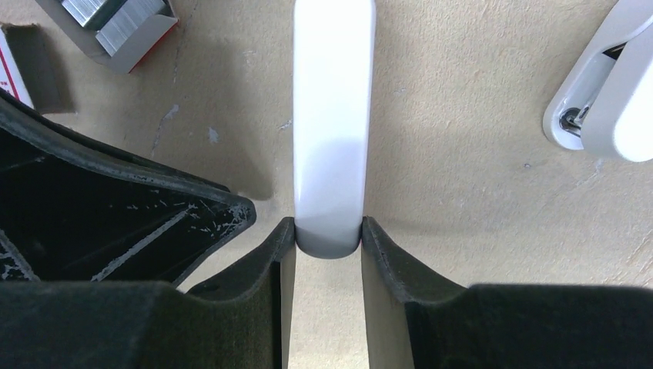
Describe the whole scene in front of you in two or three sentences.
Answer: A smooth, long white object lies at the tips of two dark gripper fingers, over a worn tan surface. A scuffed black object reaches in from the left, with small open boxes in the upper left corner, at least one of which holds strips of metal staples. Part of a white device with a metal piece inside can be seen at the upper right.
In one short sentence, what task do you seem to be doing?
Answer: I seem to be gripping or moving a long white object on a tabletop.
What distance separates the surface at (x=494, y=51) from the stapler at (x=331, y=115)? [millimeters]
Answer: around 82mm
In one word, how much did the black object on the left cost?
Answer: Unknown
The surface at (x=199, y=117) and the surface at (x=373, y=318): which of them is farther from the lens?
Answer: the surface at (x=199, y=117)
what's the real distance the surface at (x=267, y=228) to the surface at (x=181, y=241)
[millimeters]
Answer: around 56mm
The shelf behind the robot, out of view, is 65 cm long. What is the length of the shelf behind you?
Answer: 65 cm
